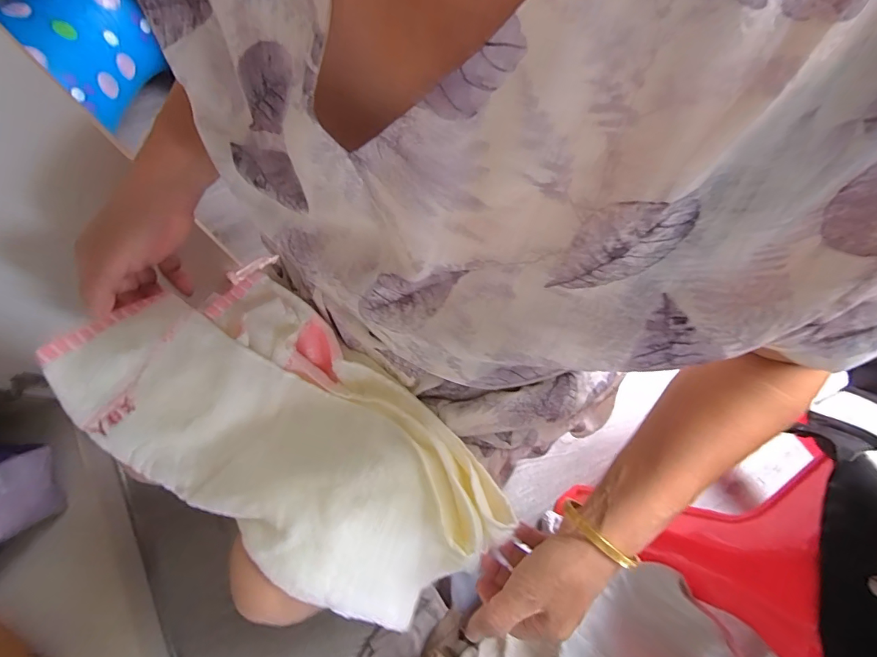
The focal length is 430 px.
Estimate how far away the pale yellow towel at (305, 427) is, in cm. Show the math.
Opposite edges: (65, 334), (410, 624)
True span ≈ 38.8 cm
Span in the image = √((410 - 65)² + (624 - 334)²) = 451 px
Depth = focal length × true span / span in the image = 430 × 38.8 / 451 = 37.0 cm
